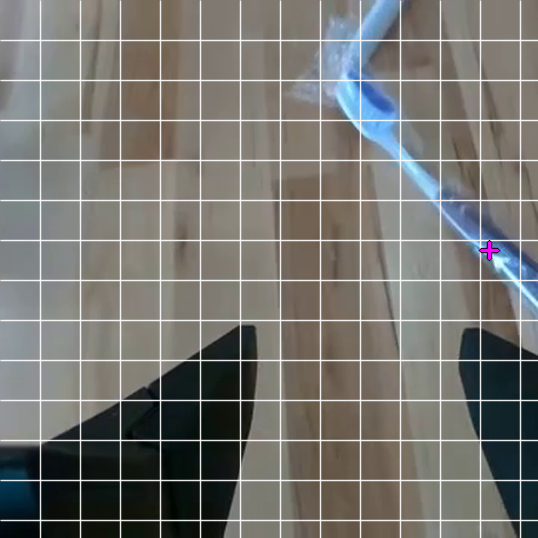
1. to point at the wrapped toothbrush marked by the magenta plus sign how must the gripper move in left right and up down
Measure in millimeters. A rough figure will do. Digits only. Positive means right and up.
55, 2
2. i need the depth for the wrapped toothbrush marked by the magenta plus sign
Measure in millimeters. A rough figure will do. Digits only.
179
